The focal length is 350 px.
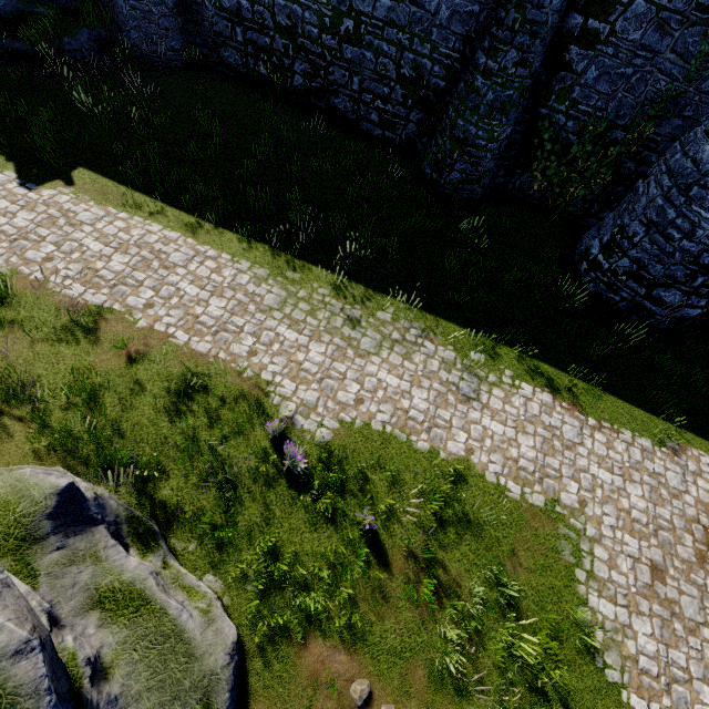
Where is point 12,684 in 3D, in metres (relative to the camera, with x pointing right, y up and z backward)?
(-2.80, -2.70, -2.90)

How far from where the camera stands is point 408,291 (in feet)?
34.0

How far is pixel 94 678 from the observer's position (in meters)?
4.02

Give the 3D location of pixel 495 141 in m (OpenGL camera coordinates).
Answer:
(4.83, 7.29, -12.12)

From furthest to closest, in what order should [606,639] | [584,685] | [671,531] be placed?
[671,531], [606,639], [584,685]

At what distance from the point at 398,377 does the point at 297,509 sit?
12.6 feet

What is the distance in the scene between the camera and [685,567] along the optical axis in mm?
7723

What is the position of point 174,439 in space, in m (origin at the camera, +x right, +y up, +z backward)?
(-3.57, -1.68, -7.02)

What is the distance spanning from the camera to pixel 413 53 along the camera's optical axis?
485 inches

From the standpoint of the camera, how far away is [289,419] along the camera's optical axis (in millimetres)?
7727

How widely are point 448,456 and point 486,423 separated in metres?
1.44

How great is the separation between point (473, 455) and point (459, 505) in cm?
120

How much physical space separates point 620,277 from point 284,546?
1277cm

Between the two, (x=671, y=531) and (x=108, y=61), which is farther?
(x=108, y=61)

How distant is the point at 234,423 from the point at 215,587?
2.88 meters

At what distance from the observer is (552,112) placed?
39.8 feet

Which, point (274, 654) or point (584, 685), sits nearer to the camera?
point (274, 654)

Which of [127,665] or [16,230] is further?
[16,230]

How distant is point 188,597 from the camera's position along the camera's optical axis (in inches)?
222

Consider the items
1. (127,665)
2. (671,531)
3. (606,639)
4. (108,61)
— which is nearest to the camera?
(127,665)

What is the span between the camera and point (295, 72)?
14.2 m

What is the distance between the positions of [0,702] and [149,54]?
62.8ft

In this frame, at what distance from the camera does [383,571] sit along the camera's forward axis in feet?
21.6
